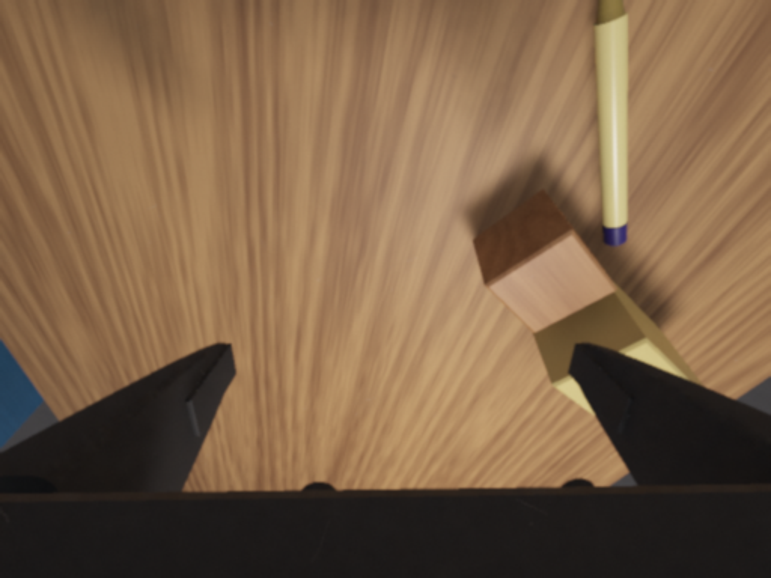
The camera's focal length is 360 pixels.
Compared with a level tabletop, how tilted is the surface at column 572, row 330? 90°.
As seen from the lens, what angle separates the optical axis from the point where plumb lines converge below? 39°.
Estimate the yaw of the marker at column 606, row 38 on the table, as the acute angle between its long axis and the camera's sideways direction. 67°.
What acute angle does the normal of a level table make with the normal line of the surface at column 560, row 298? 0°.
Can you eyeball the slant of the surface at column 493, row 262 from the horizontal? 90°.
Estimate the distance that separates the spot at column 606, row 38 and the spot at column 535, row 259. 0.09 m.
